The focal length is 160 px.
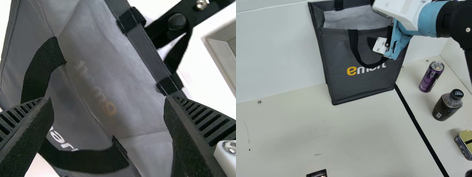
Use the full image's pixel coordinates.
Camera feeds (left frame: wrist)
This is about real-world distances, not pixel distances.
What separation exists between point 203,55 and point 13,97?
17.14 inches

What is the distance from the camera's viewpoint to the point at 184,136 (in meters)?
0.081

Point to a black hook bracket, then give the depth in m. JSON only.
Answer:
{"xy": [177, 24], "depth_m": 0.219}

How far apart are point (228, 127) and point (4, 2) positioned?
1.780 feet

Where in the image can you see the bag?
(124, 90)

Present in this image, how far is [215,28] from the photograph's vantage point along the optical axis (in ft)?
1.095

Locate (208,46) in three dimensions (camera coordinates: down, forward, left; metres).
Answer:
(-0.094, 0.358, -0.203)

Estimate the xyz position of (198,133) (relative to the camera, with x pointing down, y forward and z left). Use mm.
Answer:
(21, 75, -38)

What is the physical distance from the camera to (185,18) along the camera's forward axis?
0.696 ft

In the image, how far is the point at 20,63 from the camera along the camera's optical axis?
25.6cm

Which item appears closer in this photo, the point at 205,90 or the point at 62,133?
the point at 62,133

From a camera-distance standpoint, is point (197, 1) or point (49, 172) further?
point (49, 172)

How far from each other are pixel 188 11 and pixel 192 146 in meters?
0.194

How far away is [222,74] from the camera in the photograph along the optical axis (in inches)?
14.63

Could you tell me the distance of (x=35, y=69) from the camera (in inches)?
6.38

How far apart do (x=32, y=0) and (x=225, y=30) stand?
13.65 inches

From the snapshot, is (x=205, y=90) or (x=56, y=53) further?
(x=205, y=90)

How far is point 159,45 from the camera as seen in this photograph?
24.8cm

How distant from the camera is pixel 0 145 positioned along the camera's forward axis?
6.9cm
